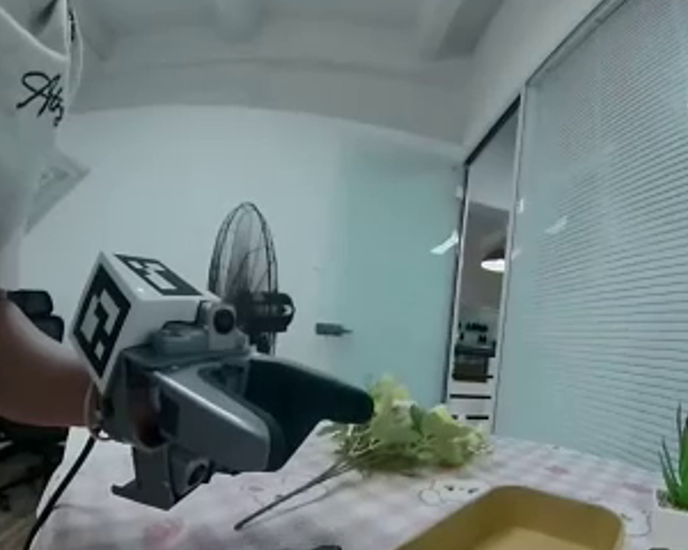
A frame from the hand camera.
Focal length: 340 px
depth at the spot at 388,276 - 2.341 m.
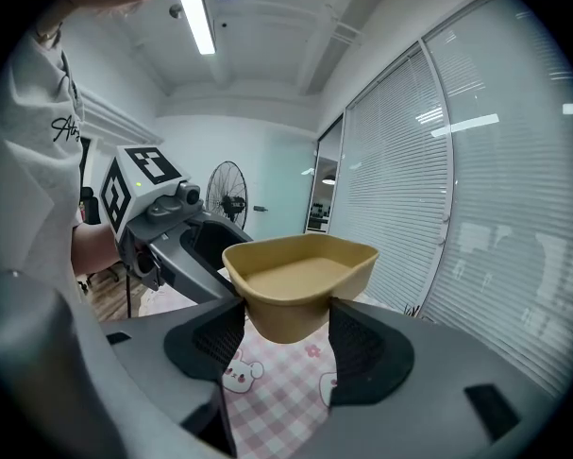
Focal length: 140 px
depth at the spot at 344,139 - 1.324 m.
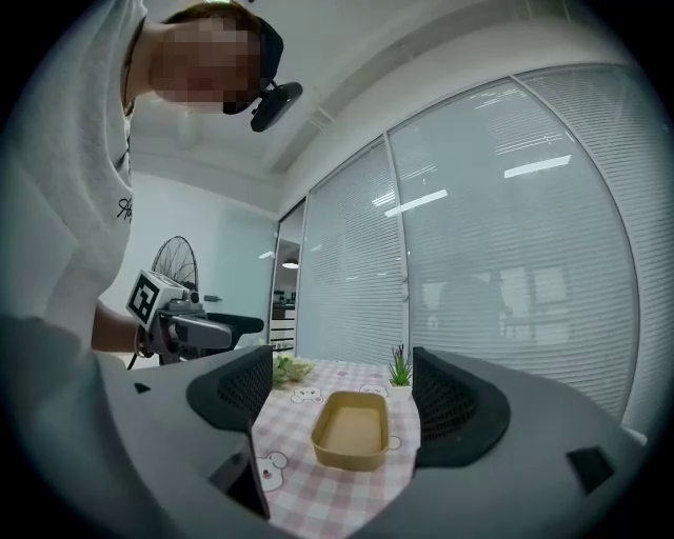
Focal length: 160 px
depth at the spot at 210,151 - 1.760 m.
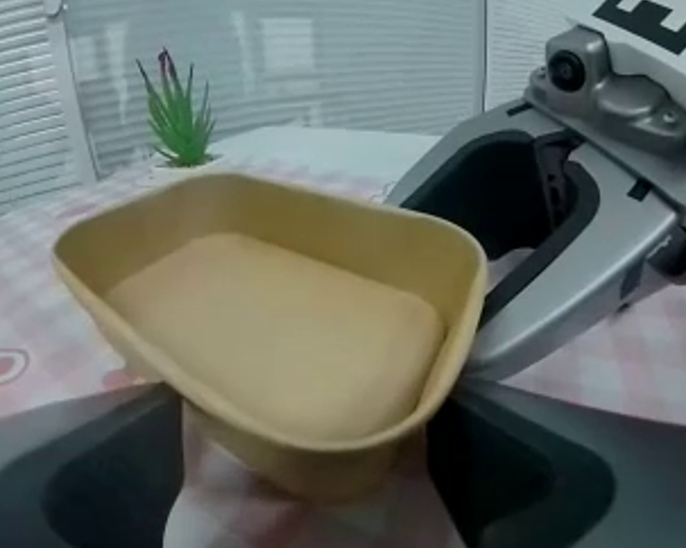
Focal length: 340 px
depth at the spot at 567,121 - 0.132 m.
